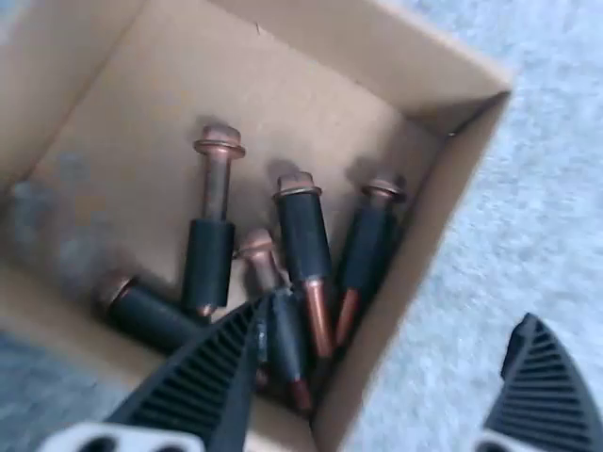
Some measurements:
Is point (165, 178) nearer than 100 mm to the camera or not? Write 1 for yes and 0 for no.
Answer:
0
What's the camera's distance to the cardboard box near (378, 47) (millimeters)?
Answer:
163
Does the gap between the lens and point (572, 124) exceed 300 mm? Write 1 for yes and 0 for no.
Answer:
0
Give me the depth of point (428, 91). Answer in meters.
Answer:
0.173
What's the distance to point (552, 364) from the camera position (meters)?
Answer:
0.092
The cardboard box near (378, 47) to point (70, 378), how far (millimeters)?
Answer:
177
